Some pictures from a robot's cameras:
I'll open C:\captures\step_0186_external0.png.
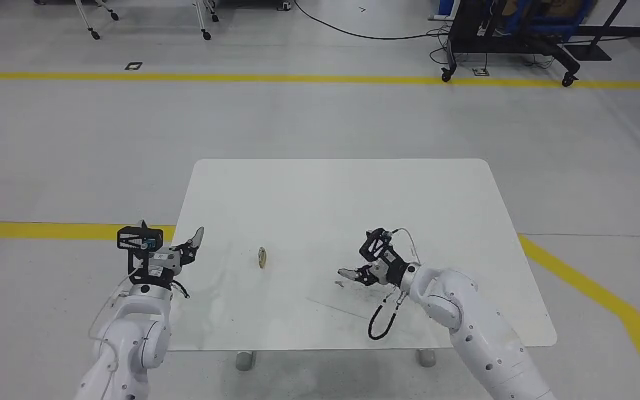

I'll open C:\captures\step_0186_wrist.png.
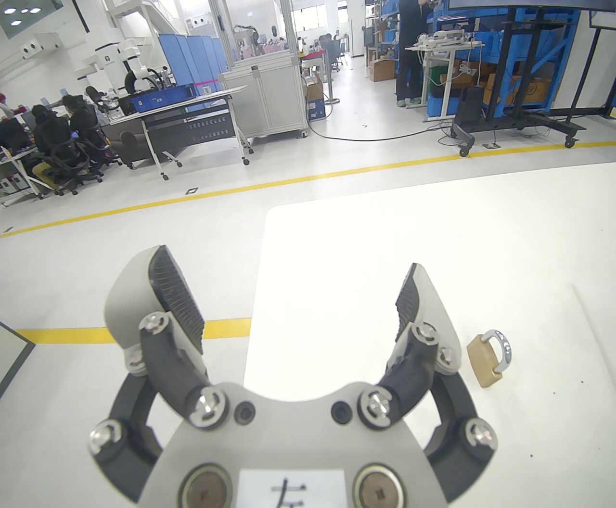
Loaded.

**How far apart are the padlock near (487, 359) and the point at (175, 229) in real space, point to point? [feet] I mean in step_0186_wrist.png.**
7.0 ft

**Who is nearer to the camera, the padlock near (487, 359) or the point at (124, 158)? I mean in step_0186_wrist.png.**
The padlock near (487, 359)

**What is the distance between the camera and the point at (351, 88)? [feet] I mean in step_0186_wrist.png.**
14.6 ft

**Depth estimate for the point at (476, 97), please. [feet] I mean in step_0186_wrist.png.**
6.0 ft

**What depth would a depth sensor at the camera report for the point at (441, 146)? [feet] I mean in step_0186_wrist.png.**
7.1 ft

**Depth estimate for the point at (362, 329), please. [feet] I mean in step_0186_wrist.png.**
1.0 ft

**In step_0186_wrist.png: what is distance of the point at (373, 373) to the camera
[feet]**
0.8 ft

